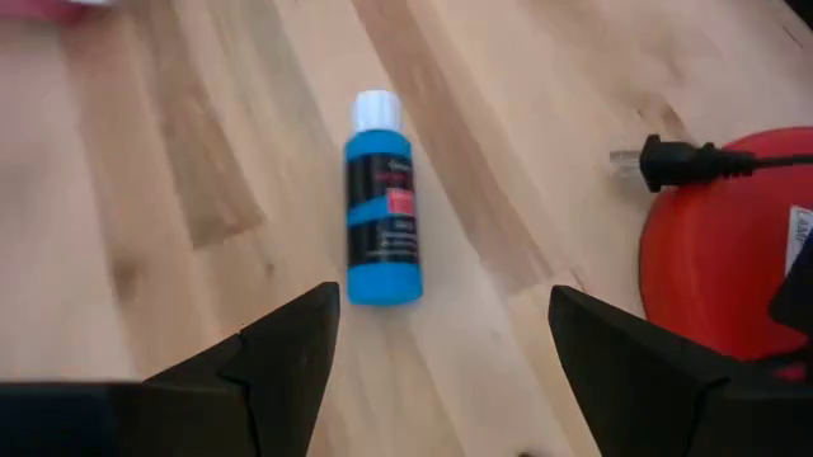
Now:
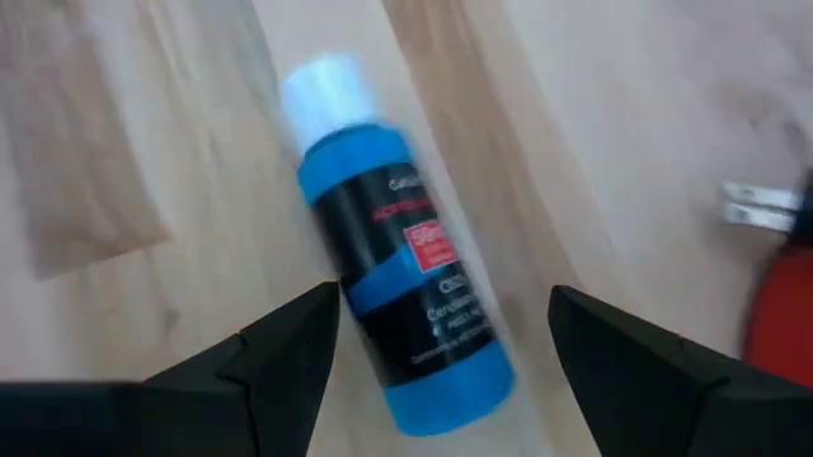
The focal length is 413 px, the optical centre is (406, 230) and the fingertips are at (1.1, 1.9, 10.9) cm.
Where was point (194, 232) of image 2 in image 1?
[281, 218]
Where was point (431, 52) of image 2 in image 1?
[418, 95]
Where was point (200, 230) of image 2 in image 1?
[284, 216]
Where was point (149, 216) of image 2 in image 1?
[254, 210]
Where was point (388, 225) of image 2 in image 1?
[378, 183]
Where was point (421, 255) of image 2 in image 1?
[391, 204]
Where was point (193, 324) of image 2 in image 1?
[283, 271]
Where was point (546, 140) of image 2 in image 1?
[494, 136]
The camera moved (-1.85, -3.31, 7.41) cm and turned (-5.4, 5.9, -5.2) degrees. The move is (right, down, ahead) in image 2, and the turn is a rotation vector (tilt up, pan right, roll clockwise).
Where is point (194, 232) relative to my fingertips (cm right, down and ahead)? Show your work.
In image 1: (281, 218)
Lens distortion: small
With the camera's turn undone = (281, 218) rotated by (5.4, -5.9, 5.2) degrees = (235, 164)
Parallax in y = 164 - 232 = -68 px
Pixels from centre = 164 - 230 = -66 px
Depth = (focal length * move down - pixels from centre * move ahead) / parallax = (413 * (-3.31) - (-66) * 7.41) / (-68) = (-1367.03 - (-489.06)) / (-68) = -877.97 / (-68) = 12.9 cm
Right of the camera = (x - centre x) * depth / focal length = (194 - 406) * 12.9 / 413 = -6.6 cm
Down from the camera = (y - centre y) * depth / focal length = (232 - 230) * 12.9 / 413 = 0.1 cm
From the fingertips = (right, down, depth) - fingertips = (-6.6, 0.1, 12.9) - (1.1, 1.9, 10.9) = (-7.7, -1.8, 2.0) cm
Is that point where the fingertips would close? no
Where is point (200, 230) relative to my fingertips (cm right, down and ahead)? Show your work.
In image 1: (284, 216)
Lens distortion: small
With the camera's turn undone = (284, 216) rotated by (5.4, -5.9, 5.2) degrees = (238, 162)
Parallax in y = 162 - 230 = -68 px
Pixels from centre = 162 - 230 = -68 px
Depth = (focal length * move down - pixels from centre * move ahead) / parallax = (413 * (-3.31) - (-68) * 7.41) / (-68) = (-1367.03 - (-503.88)) / (-68) = -863.15 / (-68) = 12.7 cm
Right of the camera = (x - centre x) * depth / focal length = (200 - 406) * 12.7 / 413 = -6.3 cm
Down from the camera = (y - centre y) * depth / focal length = (230 - 230) * 12.7 / 413 = 0.0 cm
From the fingertips = (right, down, depth) - fingertips = (-6.3, 0.0, 12.7) - (1.1, 1.9, 10.9) = (-7.4, -1.9, 1.8) cm
Is that point where the fingertips would close? no
